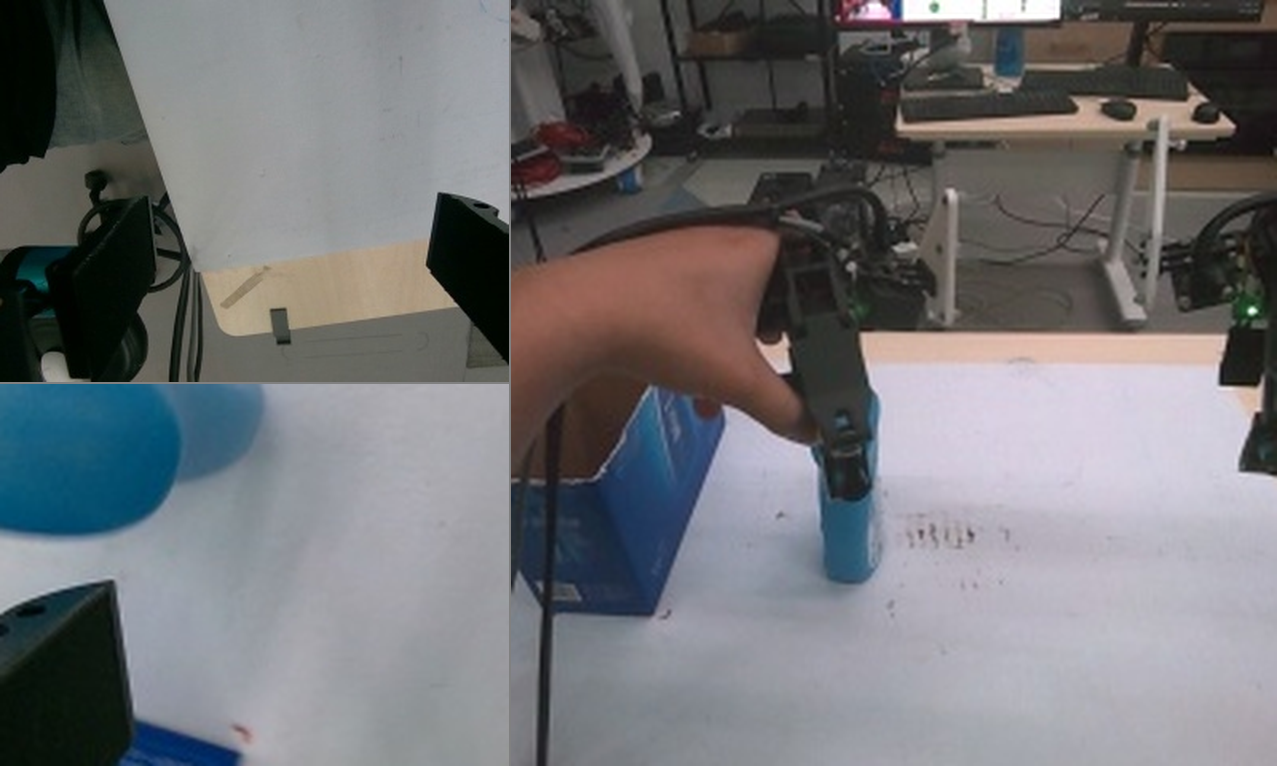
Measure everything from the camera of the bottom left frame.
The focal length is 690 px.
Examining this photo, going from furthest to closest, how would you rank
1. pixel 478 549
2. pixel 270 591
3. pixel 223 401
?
pixel 270 591 > pixel 478 549 > pixel 223 401

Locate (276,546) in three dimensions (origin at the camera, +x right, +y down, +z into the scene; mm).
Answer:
(12, -13, 325)

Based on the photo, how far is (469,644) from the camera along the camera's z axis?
1.061 ft

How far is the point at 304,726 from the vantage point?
350 mm

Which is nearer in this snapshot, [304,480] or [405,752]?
[304,480]

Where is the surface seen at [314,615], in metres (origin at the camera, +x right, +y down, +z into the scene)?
(0.030, 0.020, 0.332)

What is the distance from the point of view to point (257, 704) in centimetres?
35.0

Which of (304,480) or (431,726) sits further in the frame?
(431,726)

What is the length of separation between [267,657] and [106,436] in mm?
201

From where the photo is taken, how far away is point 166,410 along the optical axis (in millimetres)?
167

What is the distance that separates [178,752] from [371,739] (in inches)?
3.75

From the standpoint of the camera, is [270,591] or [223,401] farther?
[270,591]

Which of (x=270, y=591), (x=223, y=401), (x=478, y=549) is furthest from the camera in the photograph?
(x=270, y=591)

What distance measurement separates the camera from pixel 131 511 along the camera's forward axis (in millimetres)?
170

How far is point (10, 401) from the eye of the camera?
0.145m

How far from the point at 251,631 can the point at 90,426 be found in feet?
0.647

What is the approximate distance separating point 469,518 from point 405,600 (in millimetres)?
49

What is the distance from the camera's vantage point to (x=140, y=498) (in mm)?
169

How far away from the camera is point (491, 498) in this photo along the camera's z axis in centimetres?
30.2

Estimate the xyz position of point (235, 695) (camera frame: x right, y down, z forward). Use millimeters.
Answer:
(-8, 60, 350)

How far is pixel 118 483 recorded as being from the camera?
163mm

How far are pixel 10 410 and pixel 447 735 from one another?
26.8 cm

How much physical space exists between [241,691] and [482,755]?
0.420ft
